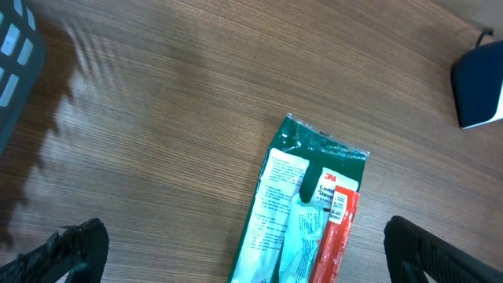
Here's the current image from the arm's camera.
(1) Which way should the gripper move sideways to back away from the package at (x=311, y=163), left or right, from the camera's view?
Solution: Left
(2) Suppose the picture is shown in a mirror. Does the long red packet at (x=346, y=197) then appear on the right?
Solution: No
